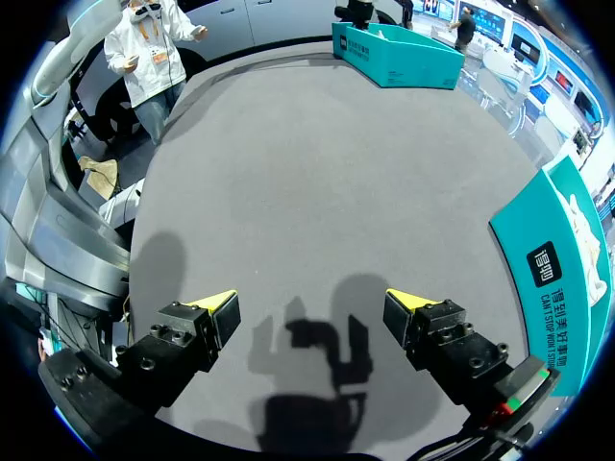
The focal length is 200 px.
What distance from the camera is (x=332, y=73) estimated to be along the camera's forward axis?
1.579 ft

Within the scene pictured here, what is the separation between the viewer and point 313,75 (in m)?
0.48

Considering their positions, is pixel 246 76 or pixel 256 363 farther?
pixel 246 76

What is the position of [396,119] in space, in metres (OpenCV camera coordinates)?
(0.174, -0.209, 0.356)

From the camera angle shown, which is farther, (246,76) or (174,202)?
(246,76)

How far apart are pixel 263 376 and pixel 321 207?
22.6cm

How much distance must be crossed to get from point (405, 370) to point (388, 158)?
1.001 ft

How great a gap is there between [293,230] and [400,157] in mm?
213

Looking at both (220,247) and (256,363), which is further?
(220,247)

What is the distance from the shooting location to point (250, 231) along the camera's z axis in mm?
265

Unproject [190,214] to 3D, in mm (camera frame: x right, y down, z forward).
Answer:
(-195, -10, 288)

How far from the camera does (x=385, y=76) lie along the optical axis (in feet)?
1.29

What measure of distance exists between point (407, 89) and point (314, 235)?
483 mm

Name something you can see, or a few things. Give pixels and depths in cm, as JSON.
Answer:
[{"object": "dark table", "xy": [308, 173], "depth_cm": 30.3}]

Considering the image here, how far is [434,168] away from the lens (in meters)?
0.29

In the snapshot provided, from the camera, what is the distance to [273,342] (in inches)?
7.79

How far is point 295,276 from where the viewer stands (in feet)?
0.76

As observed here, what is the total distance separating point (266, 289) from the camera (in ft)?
0.75
